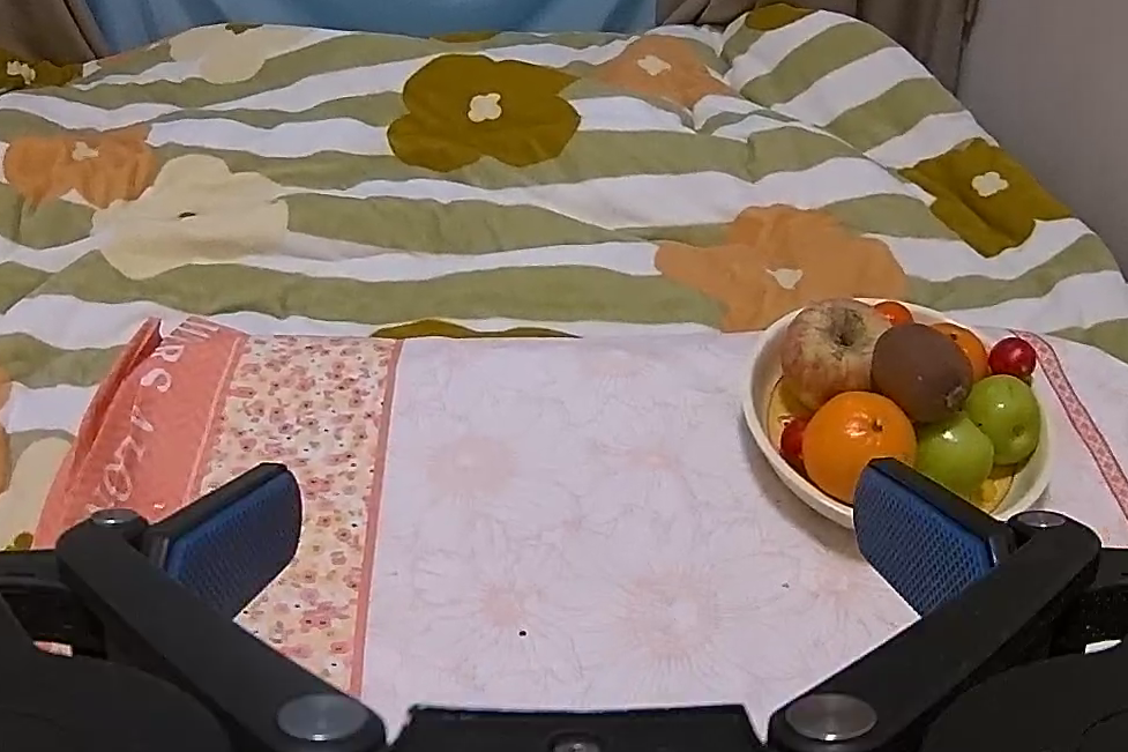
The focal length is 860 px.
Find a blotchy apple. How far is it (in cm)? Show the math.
Position in the image: (826, 350)
Edges: (811, 410), (846, 299)
Apparent span = sqrt((846 - 811)^2 + (410 - 299)^2) = 116 px
True span: about 6.9 cm
Distance from the camera = focal length * true span / apparent span = 860 * 6.9 / 116 = 51.2 cm
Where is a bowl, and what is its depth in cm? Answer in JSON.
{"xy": [1031, 481], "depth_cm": 43.4}
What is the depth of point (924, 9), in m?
1.562
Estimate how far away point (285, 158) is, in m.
1.088
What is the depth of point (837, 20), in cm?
131.2
